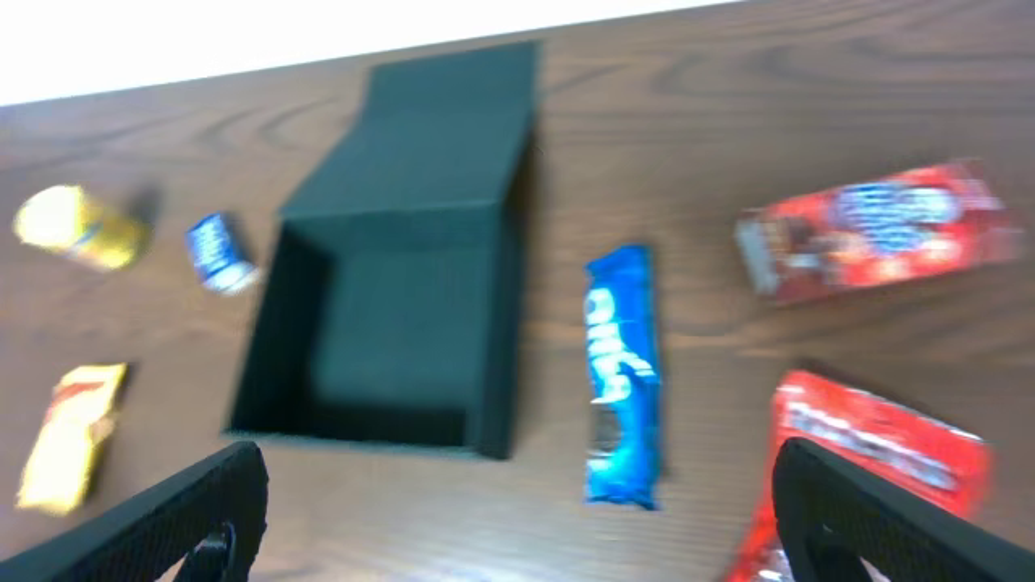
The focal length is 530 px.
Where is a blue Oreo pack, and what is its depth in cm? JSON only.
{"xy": [623, 466], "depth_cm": 33.3}
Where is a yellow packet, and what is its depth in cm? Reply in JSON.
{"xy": [81, 419], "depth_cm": 48.8}
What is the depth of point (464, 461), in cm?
40.3
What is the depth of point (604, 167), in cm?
46.4
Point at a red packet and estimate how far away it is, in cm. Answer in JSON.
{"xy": [914, 225], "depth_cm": 33.7}
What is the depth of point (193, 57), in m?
0.659
